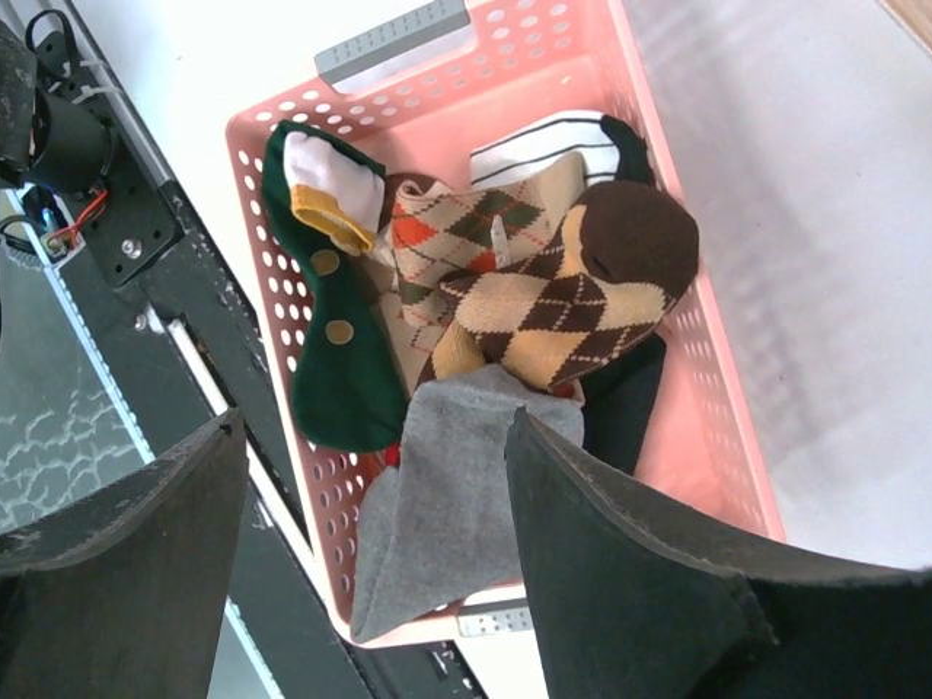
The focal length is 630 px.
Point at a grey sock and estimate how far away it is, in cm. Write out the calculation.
Position in the image: (446, 494)
Edge pixels: (406, 622), (513, 378)
Apparent size = √((513 - 406)² + (622 - 378)²) = 266 px
Real size ≈ 12.6 cm
Distance from the camera = focal length · real size / apparent size = 630 · 12.6 / 266 = 29.8 cm
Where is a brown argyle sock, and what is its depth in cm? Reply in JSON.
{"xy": [549, 300], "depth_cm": 31.4}
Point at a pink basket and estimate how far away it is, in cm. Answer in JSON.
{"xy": [533, 51], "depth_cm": 34.3}
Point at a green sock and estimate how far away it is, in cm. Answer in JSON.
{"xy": [337, 350], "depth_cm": 36.1}
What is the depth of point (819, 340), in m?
0.32
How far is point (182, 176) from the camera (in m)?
0.45
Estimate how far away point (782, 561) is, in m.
0.07
